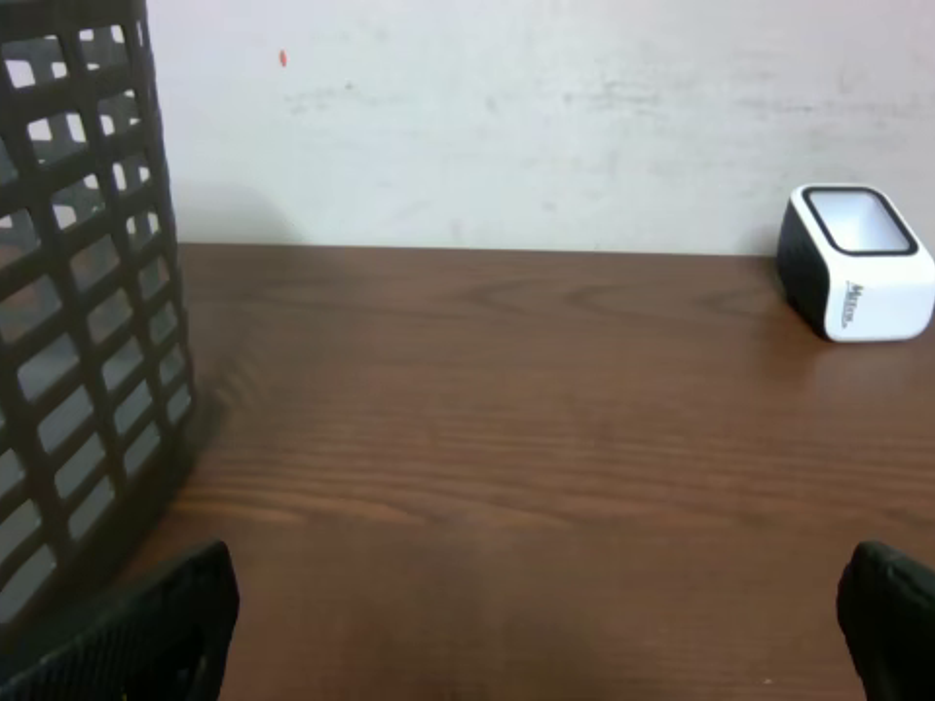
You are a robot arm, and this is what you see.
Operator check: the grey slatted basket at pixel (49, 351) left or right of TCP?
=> left
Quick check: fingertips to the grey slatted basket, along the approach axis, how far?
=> 123 millimeters
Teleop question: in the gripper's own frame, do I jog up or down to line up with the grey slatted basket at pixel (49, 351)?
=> down
